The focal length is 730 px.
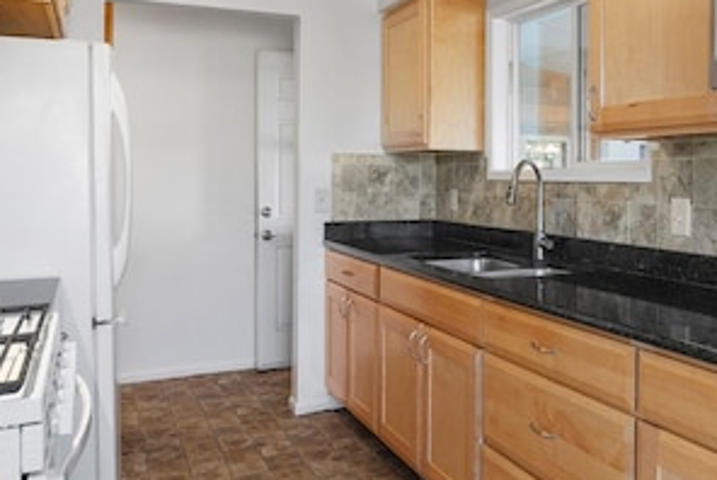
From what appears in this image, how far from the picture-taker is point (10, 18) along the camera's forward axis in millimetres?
2474

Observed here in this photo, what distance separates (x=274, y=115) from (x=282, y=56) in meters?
0.36

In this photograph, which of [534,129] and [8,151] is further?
[534,129]

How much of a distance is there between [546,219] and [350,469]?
1307 mm

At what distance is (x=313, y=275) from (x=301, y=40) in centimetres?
119

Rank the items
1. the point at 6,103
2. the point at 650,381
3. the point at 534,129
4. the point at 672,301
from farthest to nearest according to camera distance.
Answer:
the point at 534,129 → the point at 6,103 → the point at 672,301 → the point at 650,381

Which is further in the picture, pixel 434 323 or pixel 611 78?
pixel 434 323

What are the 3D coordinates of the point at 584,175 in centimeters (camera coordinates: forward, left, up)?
(276, -89, 25)

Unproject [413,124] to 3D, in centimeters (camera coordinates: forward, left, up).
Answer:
(347, -27, 56)

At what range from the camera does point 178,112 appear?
4.43 metres

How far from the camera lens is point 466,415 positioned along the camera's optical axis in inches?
94.6

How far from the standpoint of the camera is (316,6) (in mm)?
3699

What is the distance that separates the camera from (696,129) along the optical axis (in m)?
1.81

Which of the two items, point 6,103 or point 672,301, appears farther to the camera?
point 6,103

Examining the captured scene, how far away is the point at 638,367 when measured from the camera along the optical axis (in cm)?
160

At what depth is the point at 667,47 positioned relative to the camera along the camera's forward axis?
1.85 meters

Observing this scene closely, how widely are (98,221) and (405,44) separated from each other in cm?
171

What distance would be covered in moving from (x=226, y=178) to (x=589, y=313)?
123 inches

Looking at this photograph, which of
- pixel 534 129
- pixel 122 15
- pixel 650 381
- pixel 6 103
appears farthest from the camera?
pixel 122 15

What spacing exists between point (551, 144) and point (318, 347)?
1.59m

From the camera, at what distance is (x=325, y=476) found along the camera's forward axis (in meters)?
3.06

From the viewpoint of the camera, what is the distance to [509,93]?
3.46m

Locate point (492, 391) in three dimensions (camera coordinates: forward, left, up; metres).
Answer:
(2.23, -0.42, -0.45)
